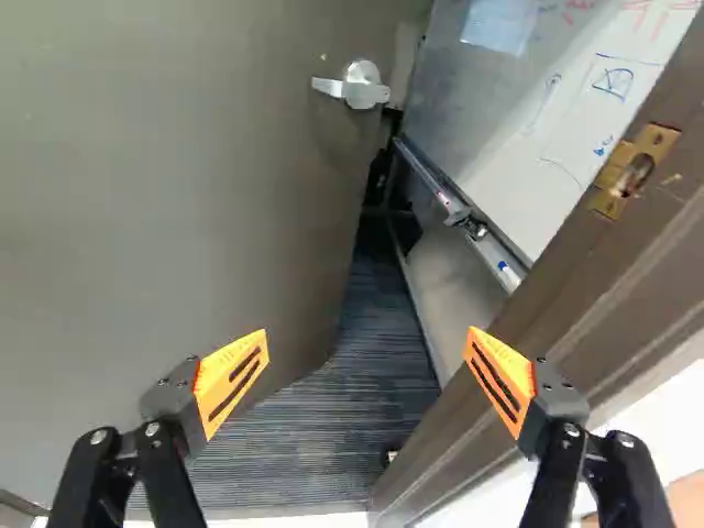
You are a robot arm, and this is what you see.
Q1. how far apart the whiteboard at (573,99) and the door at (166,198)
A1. About 87.9 centimetres.

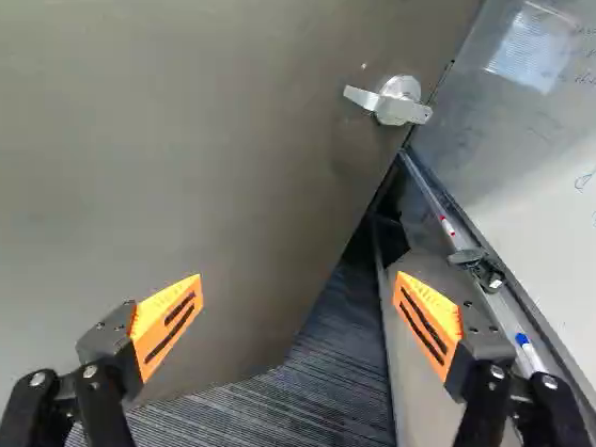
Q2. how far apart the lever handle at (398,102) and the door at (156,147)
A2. About 36.1 centimetres.

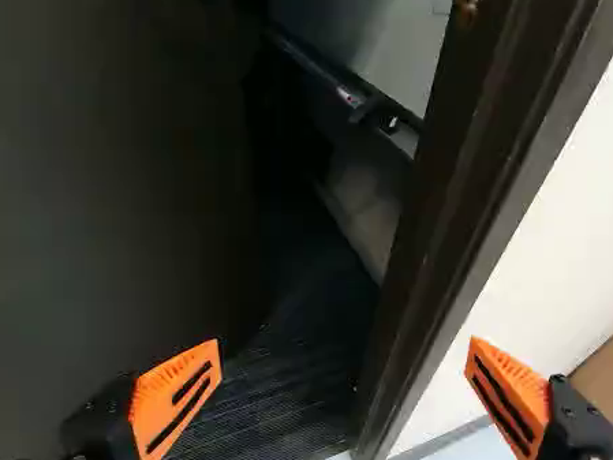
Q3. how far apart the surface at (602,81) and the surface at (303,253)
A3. About 134.7 centimetres.

